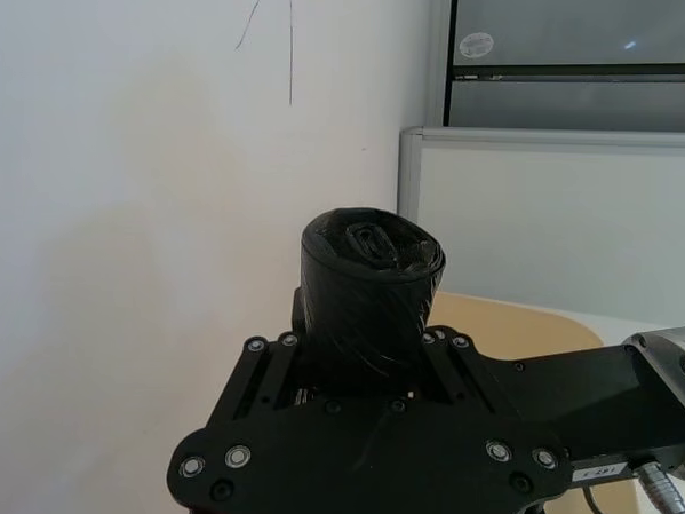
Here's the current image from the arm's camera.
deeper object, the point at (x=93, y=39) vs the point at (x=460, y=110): the point at (x=460, y=110)
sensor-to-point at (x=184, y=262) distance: 9.6 in
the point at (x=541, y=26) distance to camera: 39.6 in
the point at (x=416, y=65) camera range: 37.2 in
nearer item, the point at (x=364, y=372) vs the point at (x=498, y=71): the point at (x=364, y=372)
